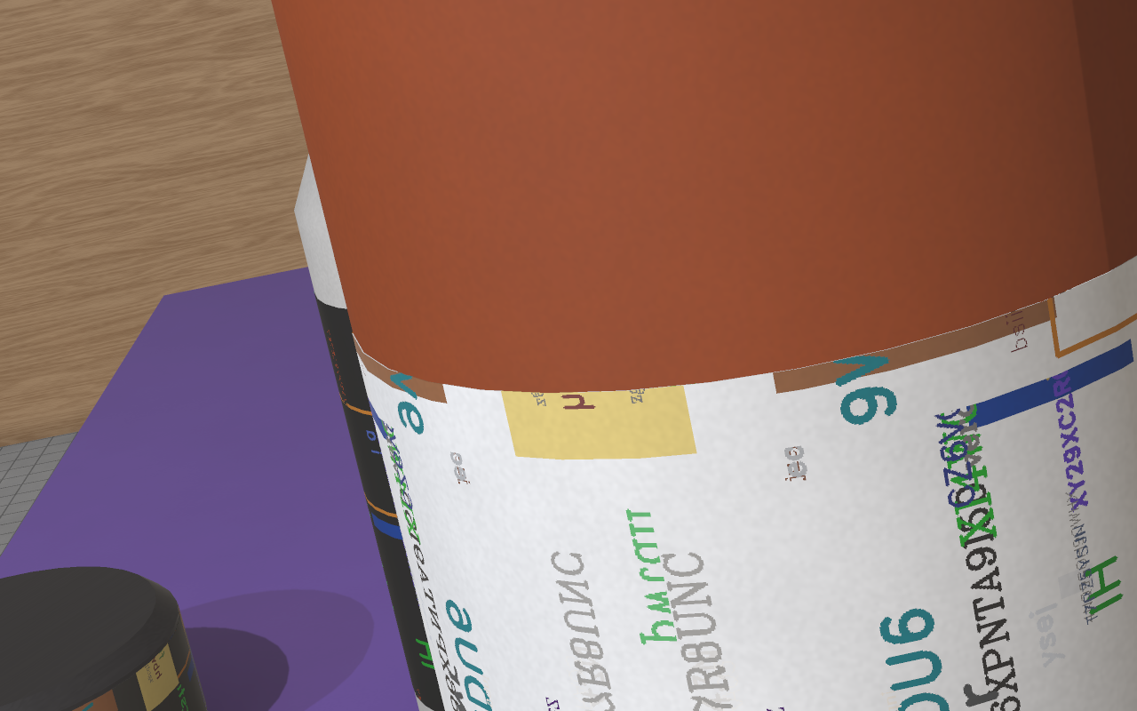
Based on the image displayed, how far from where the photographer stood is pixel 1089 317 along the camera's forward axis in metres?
0.20

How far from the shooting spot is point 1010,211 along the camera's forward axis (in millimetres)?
192

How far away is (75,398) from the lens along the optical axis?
2996 mm

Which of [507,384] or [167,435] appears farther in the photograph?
[167,435]

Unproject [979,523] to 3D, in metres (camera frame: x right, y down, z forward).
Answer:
(0.036, 0.015, 0.198)

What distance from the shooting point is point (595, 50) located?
185 mm

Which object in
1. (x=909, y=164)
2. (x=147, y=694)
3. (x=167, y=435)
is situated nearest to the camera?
(x=909, y=164)

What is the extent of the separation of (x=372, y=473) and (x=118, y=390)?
14.32 inches

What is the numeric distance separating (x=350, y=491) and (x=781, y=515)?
1.504 feet

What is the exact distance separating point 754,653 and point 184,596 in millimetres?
414

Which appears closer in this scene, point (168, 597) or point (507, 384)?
point (507, 384)

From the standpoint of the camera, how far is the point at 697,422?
0.19 metres

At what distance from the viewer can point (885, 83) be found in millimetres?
185

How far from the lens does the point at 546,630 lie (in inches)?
8.27

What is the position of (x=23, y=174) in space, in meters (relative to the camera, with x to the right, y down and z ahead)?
(-0.701, -0.233, 2.903)

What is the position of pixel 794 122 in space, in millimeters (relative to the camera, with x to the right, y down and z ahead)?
(19, -19, 185)

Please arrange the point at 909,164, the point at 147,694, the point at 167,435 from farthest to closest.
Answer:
1. the point at 167,435
2. the point at 147,694
3. the point at 909,164

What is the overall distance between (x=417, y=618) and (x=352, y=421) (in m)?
0.04

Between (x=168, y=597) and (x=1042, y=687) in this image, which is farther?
(x=168, y=597)

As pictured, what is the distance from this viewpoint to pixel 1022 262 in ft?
0.64

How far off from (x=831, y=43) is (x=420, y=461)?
60 mm

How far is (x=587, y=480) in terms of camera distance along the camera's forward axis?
0.20 m

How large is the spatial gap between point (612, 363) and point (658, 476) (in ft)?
0.04
